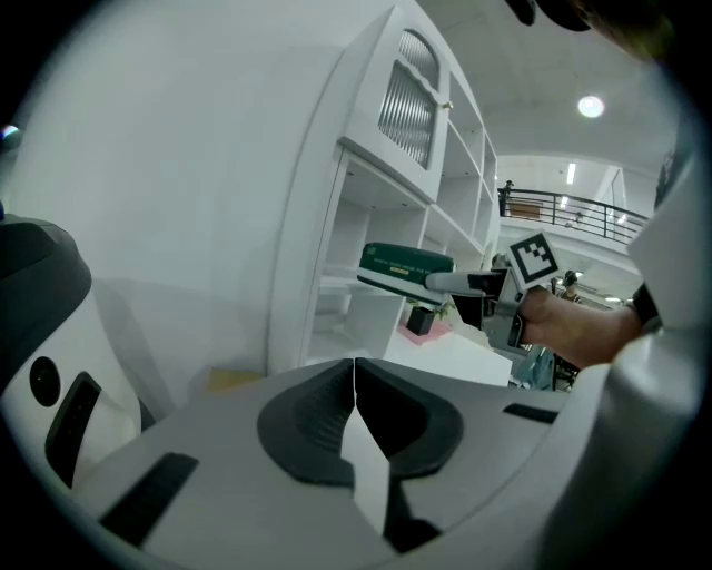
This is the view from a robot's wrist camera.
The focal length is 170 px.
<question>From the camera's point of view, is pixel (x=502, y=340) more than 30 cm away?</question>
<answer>No</answer>
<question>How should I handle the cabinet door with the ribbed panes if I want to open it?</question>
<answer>Pull it gently by its small knob and avoid pressing on the ribbed panes, as they could be fragile.</answer>
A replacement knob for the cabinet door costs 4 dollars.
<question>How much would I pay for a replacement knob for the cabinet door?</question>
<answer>A replacement knob would cost you 4 dollars.</answer>
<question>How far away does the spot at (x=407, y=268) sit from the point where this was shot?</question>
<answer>25.8 cm, roughly.</answer>
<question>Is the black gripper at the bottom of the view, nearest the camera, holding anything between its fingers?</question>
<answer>No, its black fingers are closed together with nothing held between them.</answer>
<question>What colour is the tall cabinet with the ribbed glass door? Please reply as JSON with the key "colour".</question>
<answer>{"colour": "white"}</answer>
